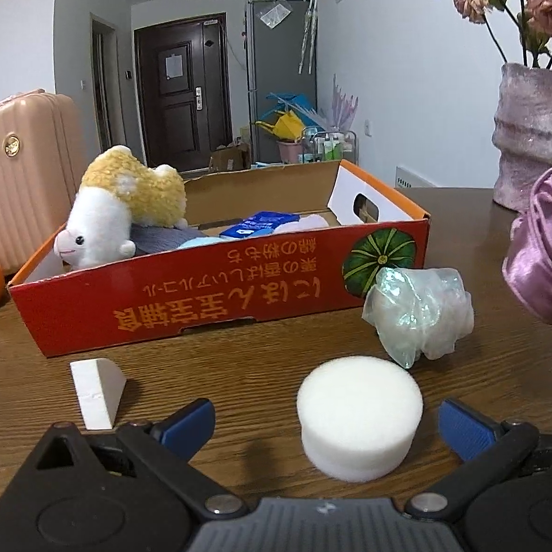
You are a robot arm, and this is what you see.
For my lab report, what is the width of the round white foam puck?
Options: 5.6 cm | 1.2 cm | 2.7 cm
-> 5.6 cm
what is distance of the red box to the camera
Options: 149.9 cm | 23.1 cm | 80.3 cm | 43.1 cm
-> 23.1 cm
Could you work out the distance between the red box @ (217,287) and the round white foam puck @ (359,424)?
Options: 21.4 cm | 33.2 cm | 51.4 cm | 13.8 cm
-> 13.8 cm
